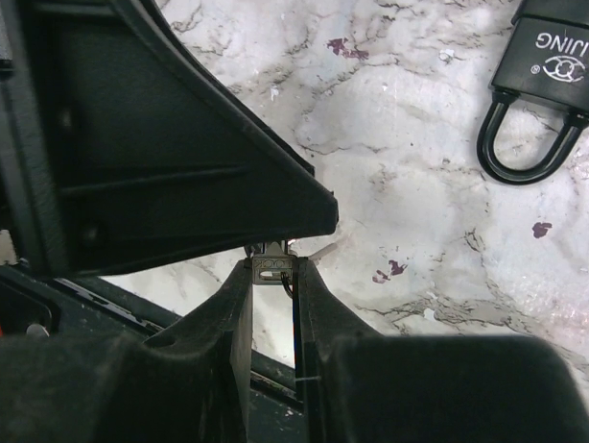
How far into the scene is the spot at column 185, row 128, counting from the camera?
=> Approx. 10.2 cm
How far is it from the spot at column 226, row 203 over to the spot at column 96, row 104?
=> Approx. 4.3 cm
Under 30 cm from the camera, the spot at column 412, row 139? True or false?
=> True
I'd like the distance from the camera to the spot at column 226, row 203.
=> Approx. 11.4 cm
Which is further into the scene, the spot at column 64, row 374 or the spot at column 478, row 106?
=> The spot at column 478, row 106
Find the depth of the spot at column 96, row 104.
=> Approx. 9.4 cm
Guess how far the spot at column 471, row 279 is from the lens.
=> Approx. 21.3 cm
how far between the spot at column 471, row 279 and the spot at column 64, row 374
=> Approx. 21.9 cm
